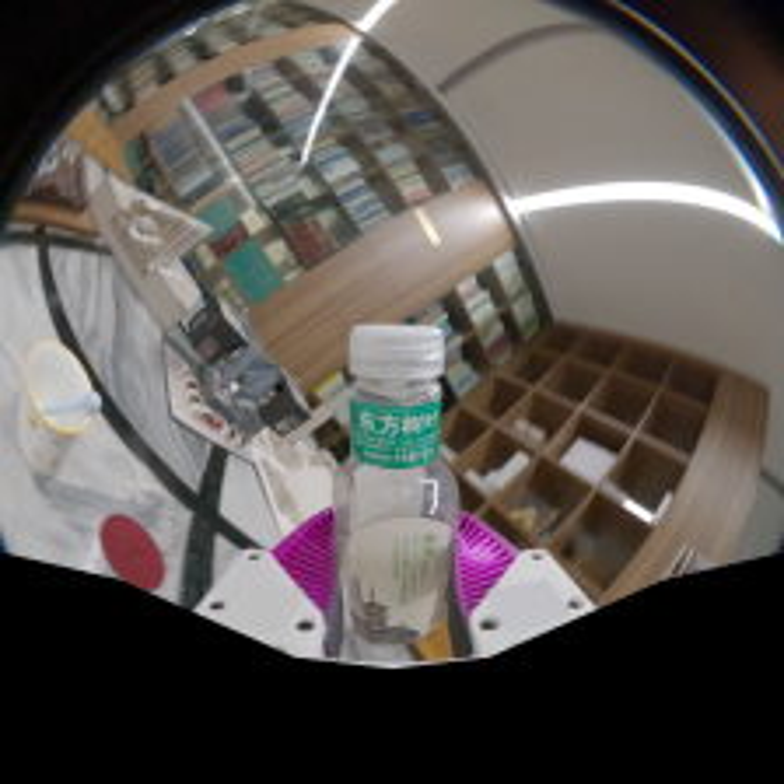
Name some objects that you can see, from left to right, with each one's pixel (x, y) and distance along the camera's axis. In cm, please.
teal book: [222, 215]; 167.5 cm
teal book: [250, 267]; 188.0 cm
wooden cubby shelf: [495, 397]; 292.9 cm
wooden cubby shelf: [530, 365]; 294.6 cm
wooden cubby shelf: [544, 411]; 238.1 cm
wooden cubby shelf: [547, 491]; 202.0 cm
wooden cubby shelf: [572, 379]; 254.8 cm
wooden cubby shelf: [589, 348]; 262.7 cm
wooden cubby shelf: [600, 540]; 165.4 cm
wooden cubby shelf: [624, 400]; 204.3 cm

